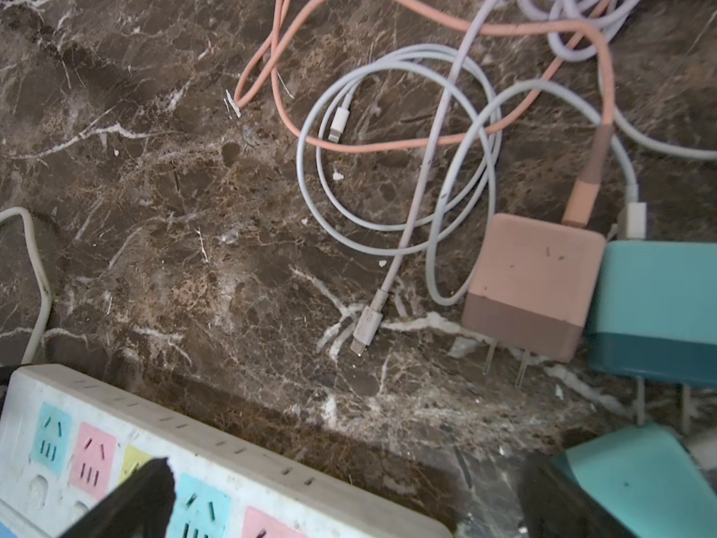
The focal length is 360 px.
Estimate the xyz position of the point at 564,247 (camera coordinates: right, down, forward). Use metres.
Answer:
(0.075, -0.007, 0.133)

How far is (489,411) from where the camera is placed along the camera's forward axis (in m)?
0.159

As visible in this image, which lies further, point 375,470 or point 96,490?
point 96,490

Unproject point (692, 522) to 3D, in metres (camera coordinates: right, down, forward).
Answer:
(0.100, 0.071, 0.109)

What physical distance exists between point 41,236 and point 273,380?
10.68 inches

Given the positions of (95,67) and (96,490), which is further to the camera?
(95,67)

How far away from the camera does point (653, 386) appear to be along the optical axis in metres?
0.140

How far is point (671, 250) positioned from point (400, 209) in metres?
0.109

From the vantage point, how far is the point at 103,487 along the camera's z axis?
19.2 centimetres

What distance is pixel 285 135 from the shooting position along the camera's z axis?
0.225m

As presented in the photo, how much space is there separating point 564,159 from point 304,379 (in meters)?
0.163

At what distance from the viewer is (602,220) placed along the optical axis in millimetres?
156

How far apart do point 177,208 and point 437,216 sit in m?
0.190

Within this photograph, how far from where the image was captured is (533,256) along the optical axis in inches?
5.36

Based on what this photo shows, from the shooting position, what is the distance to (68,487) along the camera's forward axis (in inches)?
7.91

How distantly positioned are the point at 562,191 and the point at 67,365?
34.8cm

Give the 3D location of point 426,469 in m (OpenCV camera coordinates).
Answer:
(0.031, 0.087, 0.164)

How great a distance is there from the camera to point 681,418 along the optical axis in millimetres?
136

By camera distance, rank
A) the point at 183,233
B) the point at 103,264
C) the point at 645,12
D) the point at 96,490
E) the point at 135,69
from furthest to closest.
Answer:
the point at 135,69, the point at 103,264, the point at 183,233, the point at 96,490, the point at 645,12

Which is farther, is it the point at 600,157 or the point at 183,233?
the point at 183,233

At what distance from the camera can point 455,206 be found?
180 millimetres

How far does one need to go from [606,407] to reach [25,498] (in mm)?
326

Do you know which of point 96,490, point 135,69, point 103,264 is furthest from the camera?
point 135,69
